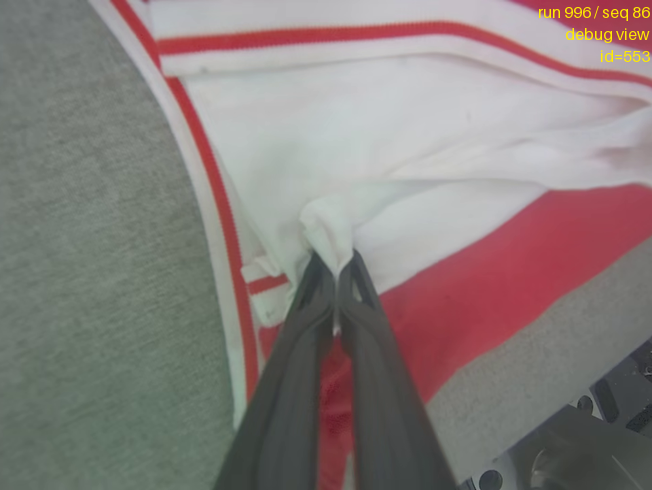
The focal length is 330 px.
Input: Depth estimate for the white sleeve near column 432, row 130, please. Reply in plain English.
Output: The white sleeve near column 432, row 130 appears at a camera distance of 11.0 cm.
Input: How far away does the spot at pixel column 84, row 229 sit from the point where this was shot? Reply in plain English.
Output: The depth of the spot at pixel column 84, row 229 is 9.3 cm.
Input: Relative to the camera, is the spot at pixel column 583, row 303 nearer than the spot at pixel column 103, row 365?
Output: no
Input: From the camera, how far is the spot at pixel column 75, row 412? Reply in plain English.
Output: The spot at pixel column 75, row 412 appears at a camera distance of 9.6 cm.
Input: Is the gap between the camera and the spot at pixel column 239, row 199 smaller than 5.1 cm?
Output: no
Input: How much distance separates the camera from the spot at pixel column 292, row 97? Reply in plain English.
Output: From the lens, the spot at pixel column 292, row 97 is about 10.2 cm away.
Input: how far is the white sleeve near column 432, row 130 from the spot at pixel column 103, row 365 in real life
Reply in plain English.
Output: The estimated distance from the white sleeve near column 432, row 130 to the spot at pixel column 103, row 365 is 12.4 cm.
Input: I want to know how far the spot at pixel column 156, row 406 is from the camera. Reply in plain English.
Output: The spot at pixel column 156, row 406 is at a depth of 10.0 cm.
